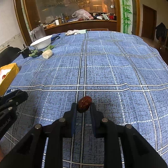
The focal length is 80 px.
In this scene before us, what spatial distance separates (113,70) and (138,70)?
0.075m

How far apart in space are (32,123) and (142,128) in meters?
0.194

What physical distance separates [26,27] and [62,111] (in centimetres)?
149.4

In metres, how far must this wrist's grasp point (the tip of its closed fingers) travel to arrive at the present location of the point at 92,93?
0.033

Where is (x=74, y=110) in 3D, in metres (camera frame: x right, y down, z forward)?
(-0.012, 0.032, 0.092)

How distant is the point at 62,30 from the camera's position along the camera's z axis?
708 millimetres

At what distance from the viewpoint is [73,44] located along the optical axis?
1.064ft

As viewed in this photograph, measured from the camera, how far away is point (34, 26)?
75.7 cm

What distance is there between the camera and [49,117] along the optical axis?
0.123 m

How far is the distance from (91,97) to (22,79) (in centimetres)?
23.6

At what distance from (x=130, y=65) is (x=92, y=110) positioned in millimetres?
176

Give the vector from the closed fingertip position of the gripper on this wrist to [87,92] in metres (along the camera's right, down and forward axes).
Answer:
(0.009, -0.022, 0.021)

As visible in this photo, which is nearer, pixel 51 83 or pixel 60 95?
pixel 60 95

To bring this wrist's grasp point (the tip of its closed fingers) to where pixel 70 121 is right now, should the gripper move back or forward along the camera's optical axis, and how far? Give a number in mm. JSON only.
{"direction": "back", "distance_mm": 55}

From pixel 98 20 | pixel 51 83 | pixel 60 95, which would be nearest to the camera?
pixel 60 95

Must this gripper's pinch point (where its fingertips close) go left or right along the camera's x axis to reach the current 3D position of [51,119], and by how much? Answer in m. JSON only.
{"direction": "left", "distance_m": 0.054}

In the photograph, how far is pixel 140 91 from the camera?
13.6 centimetres

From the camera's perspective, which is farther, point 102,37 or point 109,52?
point 102,37

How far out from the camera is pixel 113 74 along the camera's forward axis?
0.581 feet

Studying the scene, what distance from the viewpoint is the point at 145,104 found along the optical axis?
115mm

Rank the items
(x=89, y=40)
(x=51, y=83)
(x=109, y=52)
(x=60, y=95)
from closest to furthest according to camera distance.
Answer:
(x=60, y=95) < (x=51, y=83) < (x=109, y=52) < (x=89, y=40)

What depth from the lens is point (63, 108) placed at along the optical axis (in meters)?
0.133

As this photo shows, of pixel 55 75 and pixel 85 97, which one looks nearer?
pixel 85 97

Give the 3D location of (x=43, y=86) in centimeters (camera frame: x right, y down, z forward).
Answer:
(-9.8, 0.5, 17.5)

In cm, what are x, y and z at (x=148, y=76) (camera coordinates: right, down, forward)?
(17.0, -2.1, 15.9)

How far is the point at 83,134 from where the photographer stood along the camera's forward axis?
9.9 centimetres

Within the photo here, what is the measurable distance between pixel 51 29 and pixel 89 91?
933mm
